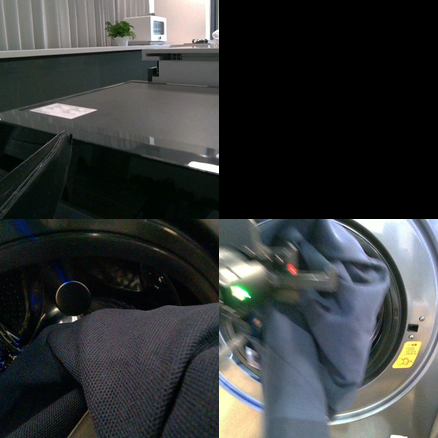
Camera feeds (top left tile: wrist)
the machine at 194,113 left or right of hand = right
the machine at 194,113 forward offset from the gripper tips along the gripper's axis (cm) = 31
